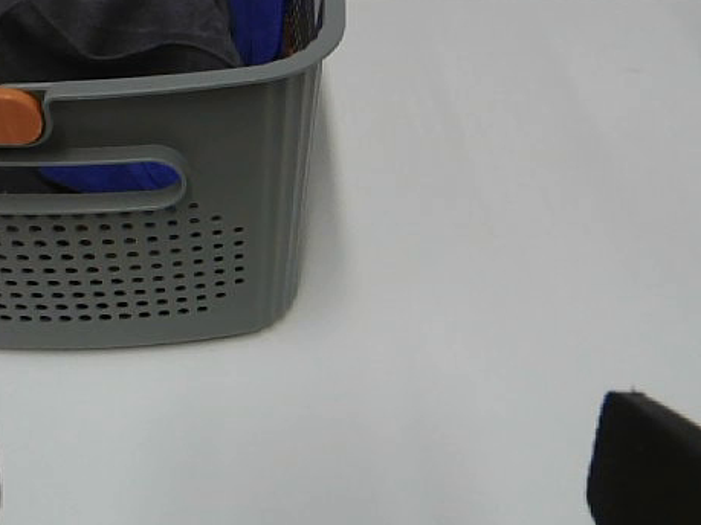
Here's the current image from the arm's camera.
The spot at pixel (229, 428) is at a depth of 400mm.
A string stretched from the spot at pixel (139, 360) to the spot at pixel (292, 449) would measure 102mm.
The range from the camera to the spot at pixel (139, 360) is 422mm.
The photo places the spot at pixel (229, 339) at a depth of 436mm.
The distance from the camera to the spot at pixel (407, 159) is 556mm.
